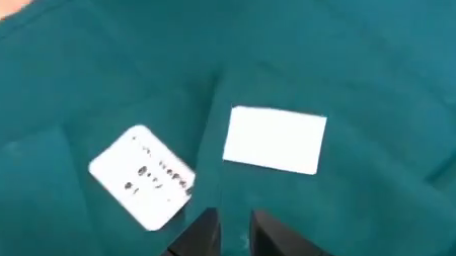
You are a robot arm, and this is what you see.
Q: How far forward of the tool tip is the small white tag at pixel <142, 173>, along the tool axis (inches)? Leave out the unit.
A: 2.5
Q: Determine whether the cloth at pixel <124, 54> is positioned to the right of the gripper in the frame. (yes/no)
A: No
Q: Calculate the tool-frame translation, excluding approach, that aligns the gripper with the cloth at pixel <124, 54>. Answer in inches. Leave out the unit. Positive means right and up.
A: (-2.2, 2.0)
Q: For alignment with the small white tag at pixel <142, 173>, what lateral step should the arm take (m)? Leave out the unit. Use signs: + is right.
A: -0.042
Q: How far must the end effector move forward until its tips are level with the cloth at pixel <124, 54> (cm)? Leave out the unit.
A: 10.7
